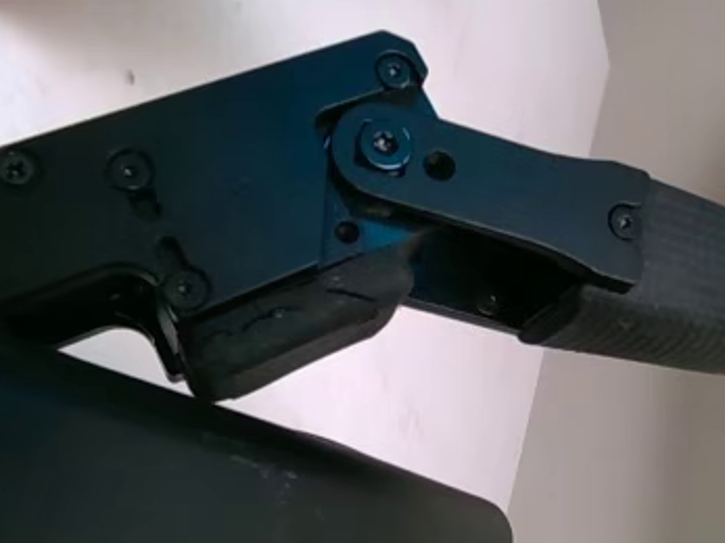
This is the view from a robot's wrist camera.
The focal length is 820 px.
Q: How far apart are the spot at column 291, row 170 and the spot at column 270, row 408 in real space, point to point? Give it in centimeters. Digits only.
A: 31.2
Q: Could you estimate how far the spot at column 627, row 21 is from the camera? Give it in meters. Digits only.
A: 1.099
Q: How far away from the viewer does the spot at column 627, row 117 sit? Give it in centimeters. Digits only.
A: 99.4
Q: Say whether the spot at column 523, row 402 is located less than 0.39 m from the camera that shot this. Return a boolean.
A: False
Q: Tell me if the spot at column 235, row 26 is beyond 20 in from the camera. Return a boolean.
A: False
